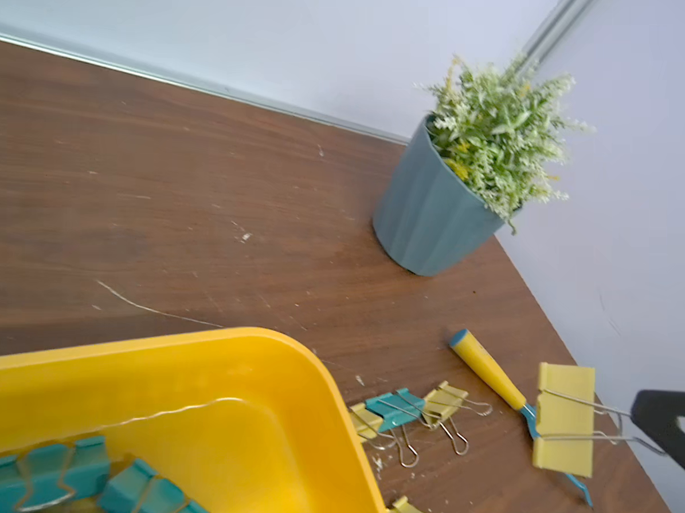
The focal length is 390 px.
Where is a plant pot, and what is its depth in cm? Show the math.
Position in the image: (433, 221)
Opposite edges: (396, 168), (461, 259)
Size in pixels = sqrt((461 - 396)^2 + (259 - 168)^2) = 112 px
Real size: about 11.4 cm
Distance from the camera = focal length * real size / size in pixels = 390 * 11.4 / 112 = 39.7 cm
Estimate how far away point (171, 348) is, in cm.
20.1
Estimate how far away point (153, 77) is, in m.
0.395
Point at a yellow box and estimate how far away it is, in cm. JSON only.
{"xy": [223, 404], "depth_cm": 26.2}
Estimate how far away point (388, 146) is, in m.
0.583
